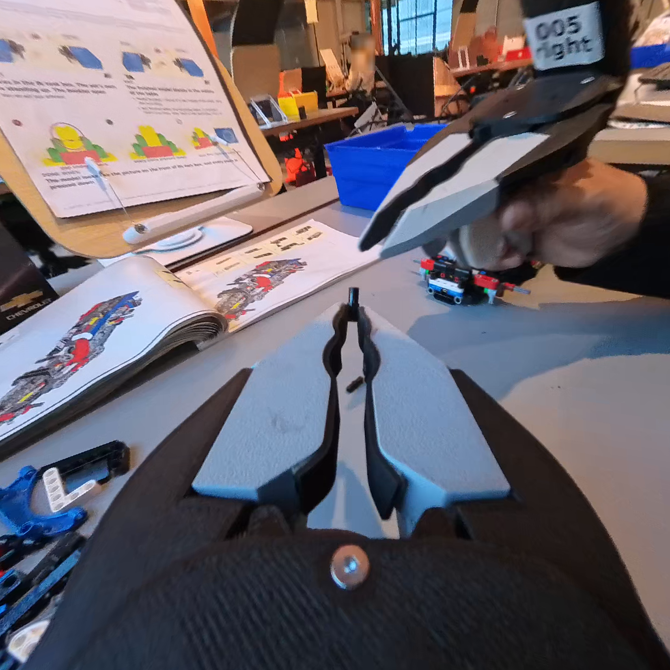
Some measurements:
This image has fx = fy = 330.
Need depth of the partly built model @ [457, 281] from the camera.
approx. 31.1 cm

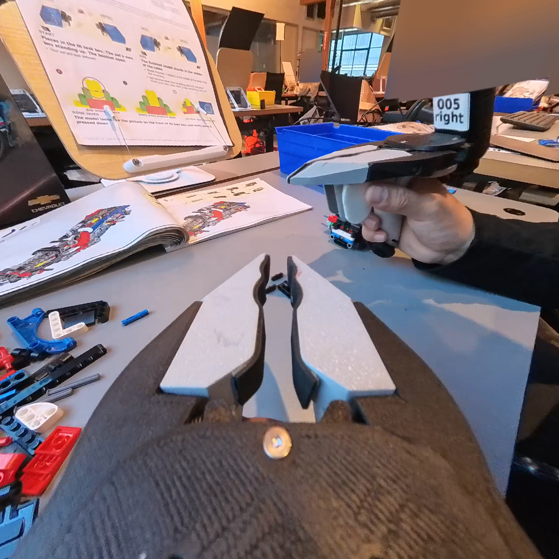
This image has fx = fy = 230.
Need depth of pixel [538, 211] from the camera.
approx. 45.7 cm

